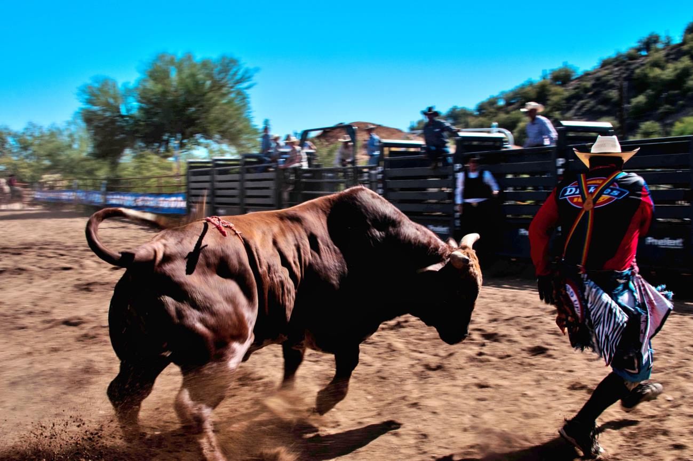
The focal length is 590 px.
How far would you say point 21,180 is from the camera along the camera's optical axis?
40.4 metres

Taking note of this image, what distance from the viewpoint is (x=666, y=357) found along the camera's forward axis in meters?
4.48

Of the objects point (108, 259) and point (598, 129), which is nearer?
point (108, 259)

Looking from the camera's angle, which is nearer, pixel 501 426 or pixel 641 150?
pixel 501 426

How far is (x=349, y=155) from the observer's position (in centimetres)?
1190

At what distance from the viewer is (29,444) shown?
3.33 meters

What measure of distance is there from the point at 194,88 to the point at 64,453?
27.4 m

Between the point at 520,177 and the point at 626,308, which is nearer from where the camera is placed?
the point at 626,308

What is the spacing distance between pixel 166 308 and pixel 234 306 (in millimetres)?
346

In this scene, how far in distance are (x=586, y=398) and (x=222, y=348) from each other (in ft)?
8.06

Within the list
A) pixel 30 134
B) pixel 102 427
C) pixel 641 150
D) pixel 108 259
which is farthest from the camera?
pixel 30 134

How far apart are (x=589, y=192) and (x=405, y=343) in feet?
8.34

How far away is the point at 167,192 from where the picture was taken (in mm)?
19984

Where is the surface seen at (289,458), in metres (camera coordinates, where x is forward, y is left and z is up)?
(3.35, 0.32, -1.30)

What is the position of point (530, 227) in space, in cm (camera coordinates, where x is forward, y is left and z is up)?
(356, -112, 2)

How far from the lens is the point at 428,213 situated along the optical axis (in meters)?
9.45

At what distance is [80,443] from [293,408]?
4.44 ft

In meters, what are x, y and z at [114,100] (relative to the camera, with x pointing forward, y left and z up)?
(29.23, 11.54, 6.46)

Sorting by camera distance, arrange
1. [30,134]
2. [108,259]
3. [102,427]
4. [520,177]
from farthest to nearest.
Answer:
1. [30,134]
2. [520,177]
3. [102,427]
4. [108,259]

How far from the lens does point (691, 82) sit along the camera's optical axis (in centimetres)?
3177

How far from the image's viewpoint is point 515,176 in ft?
28.0

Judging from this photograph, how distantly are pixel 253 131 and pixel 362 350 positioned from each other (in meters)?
26.6

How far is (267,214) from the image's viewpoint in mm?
3734
